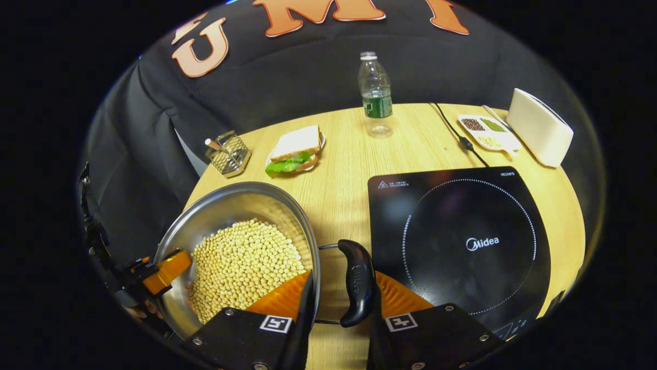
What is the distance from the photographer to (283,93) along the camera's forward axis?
0.47m

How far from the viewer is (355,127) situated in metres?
0.39

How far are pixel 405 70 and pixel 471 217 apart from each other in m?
0.48

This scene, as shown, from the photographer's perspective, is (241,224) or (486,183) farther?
(241,224)

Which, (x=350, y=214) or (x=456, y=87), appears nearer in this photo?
(x=350, y=214)

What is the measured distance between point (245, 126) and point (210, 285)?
59.2 centimetres

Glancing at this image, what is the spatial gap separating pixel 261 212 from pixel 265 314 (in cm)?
16.4

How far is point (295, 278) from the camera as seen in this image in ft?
0.39

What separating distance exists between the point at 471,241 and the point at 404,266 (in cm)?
7.4

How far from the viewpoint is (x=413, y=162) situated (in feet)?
0.89

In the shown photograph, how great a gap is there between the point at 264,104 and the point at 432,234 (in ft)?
1.96

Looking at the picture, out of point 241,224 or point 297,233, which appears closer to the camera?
point 297,233

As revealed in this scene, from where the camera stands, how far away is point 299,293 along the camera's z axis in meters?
0.10

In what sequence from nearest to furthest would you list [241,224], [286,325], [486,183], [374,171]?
[286,325] → [486,183] → [241,224] → [374,171]

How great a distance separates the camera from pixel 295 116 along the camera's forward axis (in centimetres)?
55.5

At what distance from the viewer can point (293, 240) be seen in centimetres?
19.0

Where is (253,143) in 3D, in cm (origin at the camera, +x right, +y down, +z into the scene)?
(-23.2, -14.6, 50.2)

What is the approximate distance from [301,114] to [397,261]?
556 mm

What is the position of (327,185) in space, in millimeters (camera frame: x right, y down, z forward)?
(-1, 1, 286)

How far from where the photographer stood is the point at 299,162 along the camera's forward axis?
29.9 cm

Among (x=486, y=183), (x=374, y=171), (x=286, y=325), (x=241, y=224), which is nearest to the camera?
(x=286, y=325)

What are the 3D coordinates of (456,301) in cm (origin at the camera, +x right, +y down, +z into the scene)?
(10.9, 11.1, 8.9)

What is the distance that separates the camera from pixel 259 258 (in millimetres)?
188
